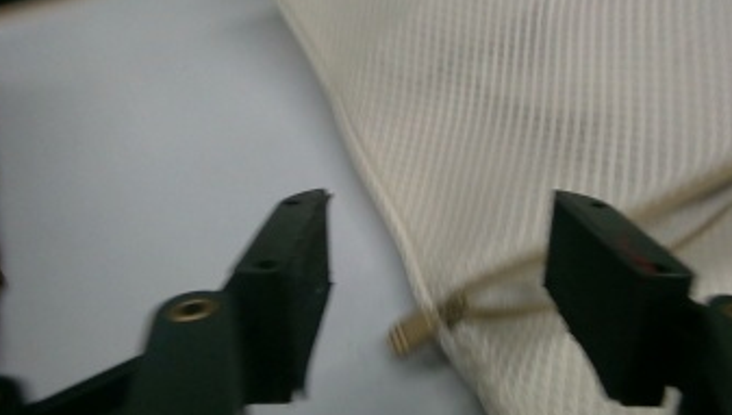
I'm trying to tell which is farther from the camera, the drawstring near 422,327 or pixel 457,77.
pixel 457,77
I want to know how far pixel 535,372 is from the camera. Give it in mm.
approx. 140 millimeters
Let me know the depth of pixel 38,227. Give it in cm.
approx. 20.7 centimeters
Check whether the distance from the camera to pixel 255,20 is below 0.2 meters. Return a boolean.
false
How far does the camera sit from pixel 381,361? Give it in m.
approx. 0.150 meters
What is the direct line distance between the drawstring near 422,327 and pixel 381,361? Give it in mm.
approx. 17 millimeters
